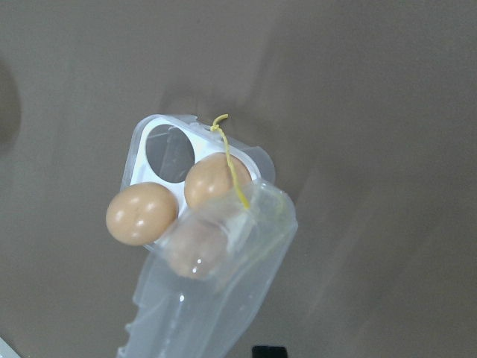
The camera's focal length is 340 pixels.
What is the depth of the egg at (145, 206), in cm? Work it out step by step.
Physical size ~ 4.9 cm
Edges: (117, 240), (163, 186)
Size in the image = sqrt((163 - 117)**2 + (240 - 186)**2) = 71 px
Distance from the camera = focal length * physical size / size in the image = 340 * 4.9 / 71 = 23.5 cm
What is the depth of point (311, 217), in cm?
24.2
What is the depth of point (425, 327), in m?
0.225
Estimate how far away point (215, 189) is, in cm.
20.4
